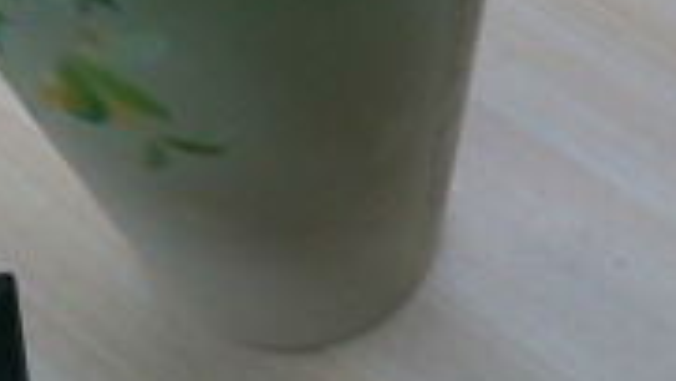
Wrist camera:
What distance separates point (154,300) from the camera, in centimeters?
20.0 cm
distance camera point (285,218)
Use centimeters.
12.6 cm
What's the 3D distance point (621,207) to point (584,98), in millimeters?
33 mm
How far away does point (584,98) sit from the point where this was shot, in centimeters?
22.1 cm
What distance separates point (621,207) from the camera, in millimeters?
207 mm
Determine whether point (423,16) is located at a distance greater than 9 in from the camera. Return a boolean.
false
